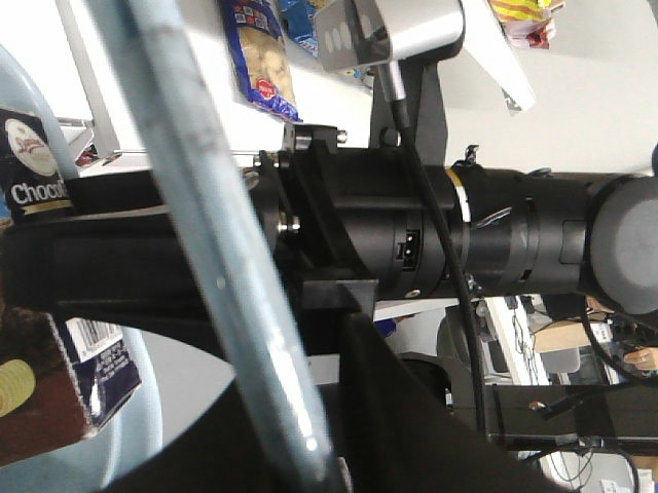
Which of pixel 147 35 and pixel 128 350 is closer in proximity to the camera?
pixel 147 35

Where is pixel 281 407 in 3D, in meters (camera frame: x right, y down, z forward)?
(-0.005, 0.024, 0.067)

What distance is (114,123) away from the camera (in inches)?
18.88

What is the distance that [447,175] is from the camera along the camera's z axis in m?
0.206

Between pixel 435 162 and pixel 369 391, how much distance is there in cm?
15.0

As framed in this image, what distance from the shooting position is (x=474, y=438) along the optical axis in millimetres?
69

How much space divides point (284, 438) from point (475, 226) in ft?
0.506

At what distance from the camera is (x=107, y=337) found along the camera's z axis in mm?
214

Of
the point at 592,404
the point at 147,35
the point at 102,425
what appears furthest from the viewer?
the point at 592,404

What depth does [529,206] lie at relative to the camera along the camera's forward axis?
211 mm

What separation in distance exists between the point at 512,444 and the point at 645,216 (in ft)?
0.868

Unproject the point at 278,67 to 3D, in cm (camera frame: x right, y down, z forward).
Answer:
(-5.4, -22.3, 72.2)

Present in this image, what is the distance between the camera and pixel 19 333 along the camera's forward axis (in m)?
0.186

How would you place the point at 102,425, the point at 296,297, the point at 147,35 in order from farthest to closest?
the point at 102,425, the point at 296,297, the point at 147,35

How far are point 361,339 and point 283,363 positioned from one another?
3.8cm

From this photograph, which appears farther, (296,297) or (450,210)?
(450,210)

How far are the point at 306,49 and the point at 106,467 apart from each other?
27.94 inches

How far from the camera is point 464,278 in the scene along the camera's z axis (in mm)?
203

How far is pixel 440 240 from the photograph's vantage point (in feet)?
0.642

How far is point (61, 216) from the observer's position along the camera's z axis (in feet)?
0.682

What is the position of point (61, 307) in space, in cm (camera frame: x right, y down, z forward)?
(-7.9, 2.6, 15.7)

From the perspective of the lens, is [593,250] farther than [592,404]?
No

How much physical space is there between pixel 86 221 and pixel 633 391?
41.6 centimetres
